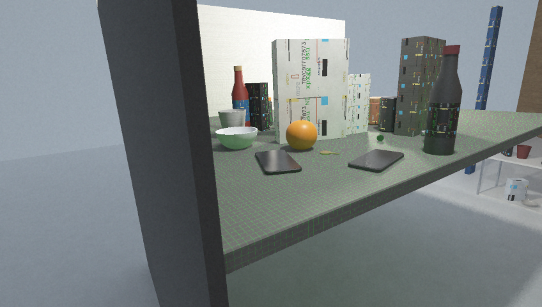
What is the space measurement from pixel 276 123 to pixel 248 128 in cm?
8.2

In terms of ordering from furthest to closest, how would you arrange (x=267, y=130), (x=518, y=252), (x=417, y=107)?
(x=518, y=252)
(x=267, y=130)
(x=417, y=107)

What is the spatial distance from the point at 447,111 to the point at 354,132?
307mm

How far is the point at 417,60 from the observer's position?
0.719 m

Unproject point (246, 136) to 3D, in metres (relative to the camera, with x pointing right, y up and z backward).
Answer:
(-0.064, 0.044, -0.688)

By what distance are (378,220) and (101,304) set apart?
1616 millimetres

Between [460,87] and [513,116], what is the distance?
2.394 ft

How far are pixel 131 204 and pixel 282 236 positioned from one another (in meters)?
2.206

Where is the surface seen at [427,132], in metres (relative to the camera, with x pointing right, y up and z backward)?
(0.356, 0.049, -0.599)

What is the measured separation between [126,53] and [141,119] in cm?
13.2

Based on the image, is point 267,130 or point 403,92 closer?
point 403,92

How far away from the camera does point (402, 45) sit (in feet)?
2.423

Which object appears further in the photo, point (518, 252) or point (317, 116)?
point (518, 252)

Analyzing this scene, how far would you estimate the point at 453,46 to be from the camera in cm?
53.8

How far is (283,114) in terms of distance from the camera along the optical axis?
734 millimetres

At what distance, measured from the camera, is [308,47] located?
70.4cm

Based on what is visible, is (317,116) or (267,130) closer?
(317,116)

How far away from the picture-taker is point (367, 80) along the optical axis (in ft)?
2.692

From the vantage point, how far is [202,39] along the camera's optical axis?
133.7cm

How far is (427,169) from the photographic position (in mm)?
507

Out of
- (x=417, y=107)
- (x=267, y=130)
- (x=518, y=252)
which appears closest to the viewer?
(x=417, y=107)

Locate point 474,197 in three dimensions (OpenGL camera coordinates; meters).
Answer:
(1.578, -0.339, -2.039)

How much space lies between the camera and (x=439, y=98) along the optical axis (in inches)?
22.11
